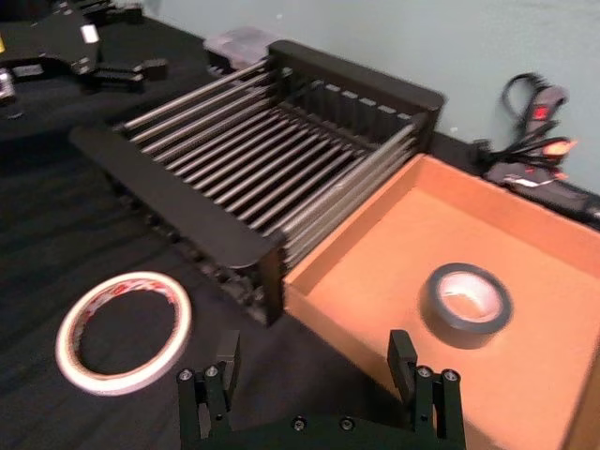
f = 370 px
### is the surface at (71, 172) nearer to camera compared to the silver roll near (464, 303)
No

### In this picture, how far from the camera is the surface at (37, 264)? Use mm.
319

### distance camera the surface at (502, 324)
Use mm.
245

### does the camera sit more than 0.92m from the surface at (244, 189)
No

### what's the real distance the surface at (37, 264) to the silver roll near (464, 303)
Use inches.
14.2

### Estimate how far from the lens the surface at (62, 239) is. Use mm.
339

